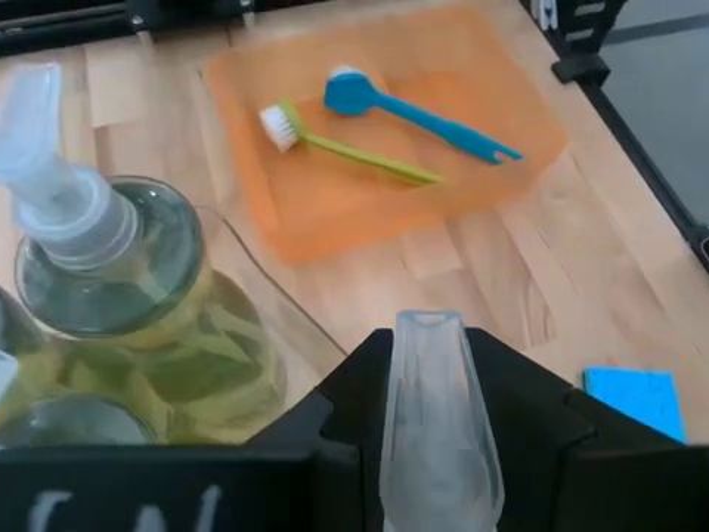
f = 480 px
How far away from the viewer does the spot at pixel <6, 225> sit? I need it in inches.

16.2 inches

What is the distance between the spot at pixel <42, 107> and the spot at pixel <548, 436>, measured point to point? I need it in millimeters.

146 millimeters

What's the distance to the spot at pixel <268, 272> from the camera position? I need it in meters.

0.390 meters

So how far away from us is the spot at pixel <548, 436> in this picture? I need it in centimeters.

6.2 centimeters

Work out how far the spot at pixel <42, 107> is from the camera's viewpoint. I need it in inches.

5.3 inches

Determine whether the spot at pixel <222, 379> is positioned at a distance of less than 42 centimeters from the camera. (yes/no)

yes

